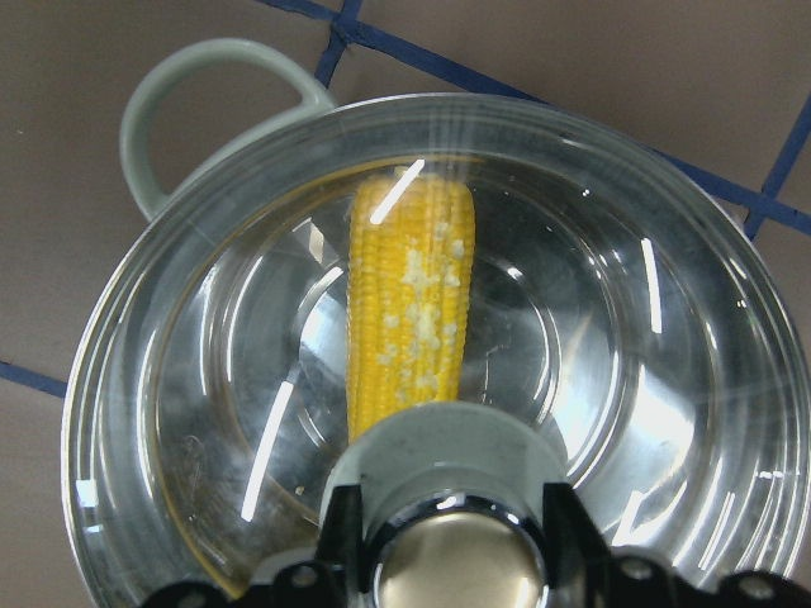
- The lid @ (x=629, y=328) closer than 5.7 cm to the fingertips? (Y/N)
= N
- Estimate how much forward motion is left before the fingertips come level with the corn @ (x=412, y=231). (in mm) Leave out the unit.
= 67
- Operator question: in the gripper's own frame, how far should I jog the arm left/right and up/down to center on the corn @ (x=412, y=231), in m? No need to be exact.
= left: 0.01 / up: 0.08
